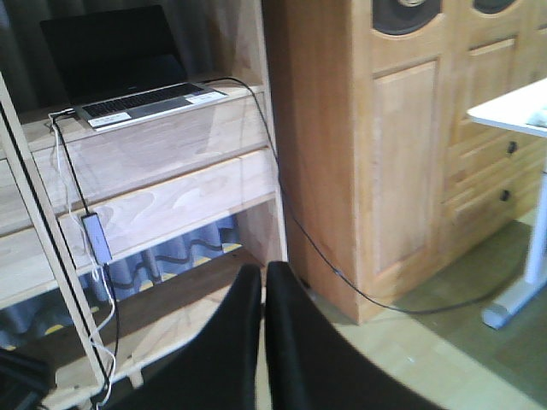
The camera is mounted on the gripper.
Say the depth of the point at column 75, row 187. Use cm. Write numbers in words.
Ninety-one centimetres.

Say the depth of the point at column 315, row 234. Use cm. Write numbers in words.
One hundred thirty-seven centimetres.

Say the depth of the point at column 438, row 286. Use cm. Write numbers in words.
One hundred forty-six centimetres.

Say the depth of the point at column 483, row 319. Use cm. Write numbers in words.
One hundred thirty-one centimetres.

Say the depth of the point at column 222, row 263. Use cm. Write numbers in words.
One hundred fifty-two centimetres.

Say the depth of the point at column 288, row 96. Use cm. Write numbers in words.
One hundred twenty-two centimetres.

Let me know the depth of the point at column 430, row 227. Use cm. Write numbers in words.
One hundred forty centimetres.

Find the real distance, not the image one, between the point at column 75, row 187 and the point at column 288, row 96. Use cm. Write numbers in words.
Sixty-two centimetres.

